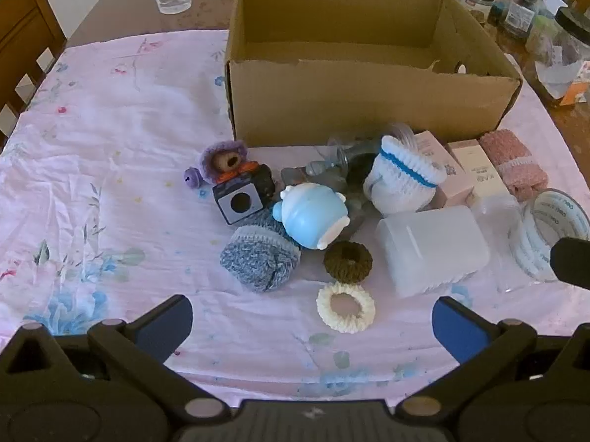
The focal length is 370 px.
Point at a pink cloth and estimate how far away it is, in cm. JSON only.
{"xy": [513, 163], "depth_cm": 35.2}
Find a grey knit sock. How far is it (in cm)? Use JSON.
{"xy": [260, 258], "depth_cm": 26.1}
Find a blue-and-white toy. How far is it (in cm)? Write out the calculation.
Location: (312, 216)
Edges: (285, 188), (338, 235)
Apparent size = sqrt((338 - 285)**2 + (235 - 188)**2) = 71 px
Actual size ~ 5.3 cm
Depth = focal length * actual size / apparent size = 370 * 5.3 / 71 = 27.6 cm
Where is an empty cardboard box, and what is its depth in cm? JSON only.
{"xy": [367, 97], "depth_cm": 32.5}
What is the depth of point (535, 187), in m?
0.35
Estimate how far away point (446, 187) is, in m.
0.33
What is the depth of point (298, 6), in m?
0.44
